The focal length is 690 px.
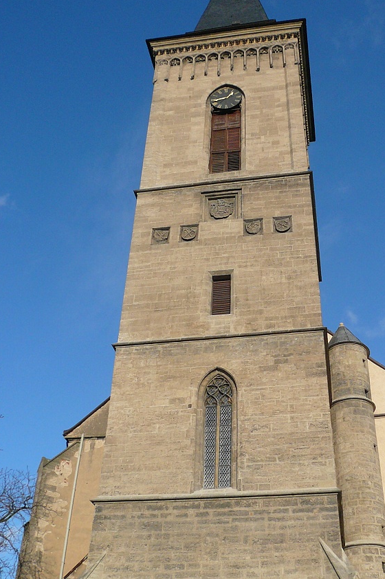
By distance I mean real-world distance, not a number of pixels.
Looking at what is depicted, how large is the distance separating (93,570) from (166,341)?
464 cm

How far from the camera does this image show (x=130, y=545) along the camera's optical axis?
11.5 meters

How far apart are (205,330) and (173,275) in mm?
1709

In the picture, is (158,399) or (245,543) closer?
(245,543)

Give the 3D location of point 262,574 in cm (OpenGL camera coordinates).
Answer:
(111, -454, -1075)

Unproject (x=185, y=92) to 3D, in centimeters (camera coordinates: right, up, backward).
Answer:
(-17, 549, -1936)

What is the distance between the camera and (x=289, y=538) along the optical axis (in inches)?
432

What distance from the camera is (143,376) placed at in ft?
44.5

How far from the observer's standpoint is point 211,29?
20.6 meters

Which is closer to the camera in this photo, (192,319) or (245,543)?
(245,543)

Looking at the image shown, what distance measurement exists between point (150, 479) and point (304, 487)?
275 centimetres

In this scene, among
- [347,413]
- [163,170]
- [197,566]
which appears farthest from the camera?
[163,170]

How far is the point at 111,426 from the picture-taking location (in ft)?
42.8

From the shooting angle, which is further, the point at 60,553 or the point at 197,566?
the point at 60,553

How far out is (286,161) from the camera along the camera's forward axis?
55.1 ft

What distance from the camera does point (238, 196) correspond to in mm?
16277

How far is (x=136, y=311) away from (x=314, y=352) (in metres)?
3.95

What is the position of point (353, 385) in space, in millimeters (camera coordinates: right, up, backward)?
(3213, -1926, -13568)

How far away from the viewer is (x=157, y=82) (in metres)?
20.0

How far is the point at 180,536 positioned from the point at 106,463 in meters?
2.03

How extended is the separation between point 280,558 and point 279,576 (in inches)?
11.3

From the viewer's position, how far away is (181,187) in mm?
16749

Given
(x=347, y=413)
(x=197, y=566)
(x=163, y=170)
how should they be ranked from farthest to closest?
(x=163, y=170)
(x=347, y=413)
(x=197, y=566)
